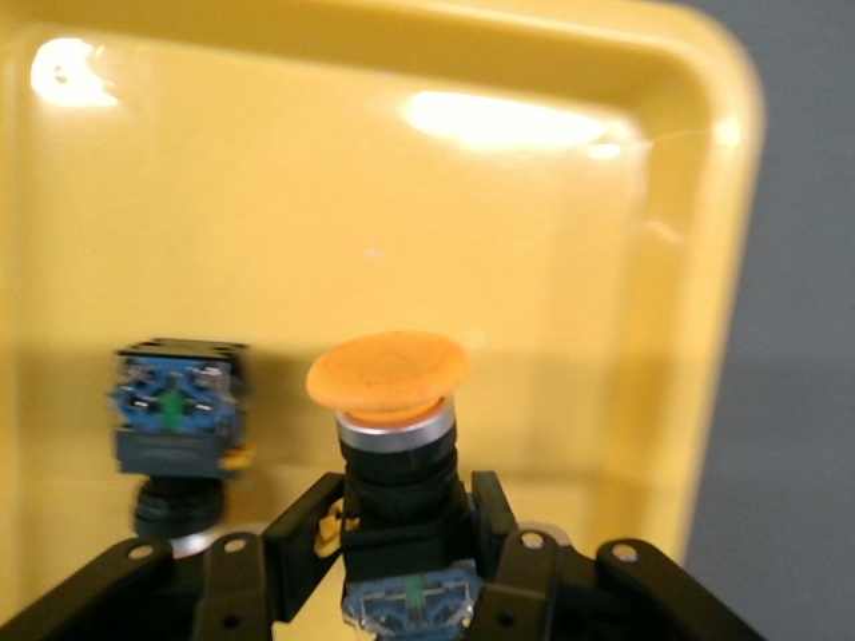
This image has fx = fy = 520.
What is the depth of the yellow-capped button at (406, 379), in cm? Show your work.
Physical span ≈ 4.0 cm
Edge pixels: (306, 379), (466, 379)
Span in pixels = 466 - 306 = 160 px
Distance from the camera = focal length · physical span / span in pixels = 520 · 4.0 / 160 = 13.0 cm
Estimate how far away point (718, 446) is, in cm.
21.7
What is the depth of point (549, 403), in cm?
20.5
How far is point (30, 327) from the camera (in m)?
0.18
